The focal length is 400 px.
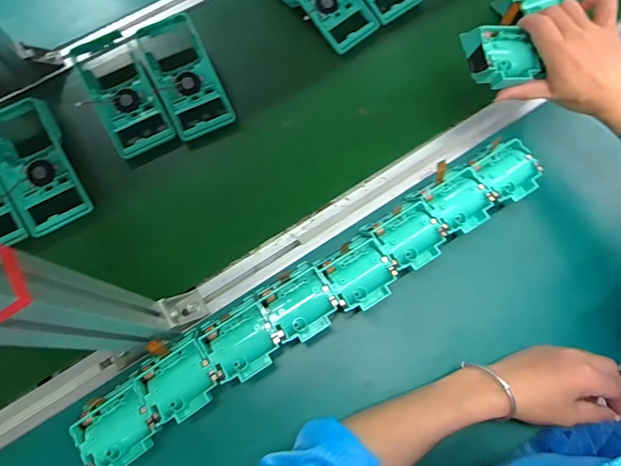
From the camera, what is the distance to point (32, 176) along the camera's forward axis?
52.3 centimetres

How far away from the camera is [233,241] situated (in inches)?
23.62

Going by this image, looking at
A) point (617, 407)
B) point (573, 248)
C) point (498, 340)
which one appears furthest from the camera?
point (573, 248)

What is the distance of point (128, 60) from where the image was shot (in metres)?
0.629

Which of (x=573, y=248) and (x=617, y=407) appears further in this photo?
(x=573, y=248)

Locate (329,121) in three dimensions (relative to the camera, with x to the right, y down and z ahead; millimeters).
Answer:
(27, -160, 570)

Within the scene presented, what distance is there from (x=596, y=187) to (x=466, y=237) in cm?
18.9

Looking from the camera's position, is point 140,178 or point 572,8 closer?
point 572,8

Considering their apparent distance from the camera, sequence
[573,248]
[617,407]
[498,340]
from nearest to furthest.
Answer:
[617,407] → [498,340] → [573,248]

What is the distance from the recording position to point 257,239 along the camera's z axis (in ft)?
1.976

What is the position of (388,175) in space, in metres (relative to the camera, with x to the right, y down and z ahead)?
(0.103, -0.076, 0.523)

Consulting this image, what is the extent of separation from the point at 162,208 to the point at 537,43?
0.512 m

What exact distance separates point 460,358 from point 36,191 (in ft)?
1.865

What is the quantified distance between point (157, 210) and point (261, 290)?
21.4 centimetres

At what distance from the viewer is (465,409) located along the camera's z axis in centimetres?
38.4

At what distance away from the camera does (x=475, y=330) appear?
1.526ft

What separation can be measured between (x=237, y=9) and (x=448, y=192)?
0.441 metres

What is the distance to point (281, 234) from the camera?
500mm

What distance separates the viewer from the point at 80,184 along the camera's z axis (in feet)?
1.712

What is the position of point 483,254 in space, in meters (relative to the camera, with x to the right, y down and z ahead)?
(0.217, 0.027, 0.497)

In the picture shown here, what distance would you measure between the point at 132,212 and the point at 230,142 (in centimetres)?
17.0

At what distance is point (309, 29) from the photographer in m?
0.600

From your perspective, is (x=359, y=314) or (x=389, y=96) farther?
(x=389, y=96)
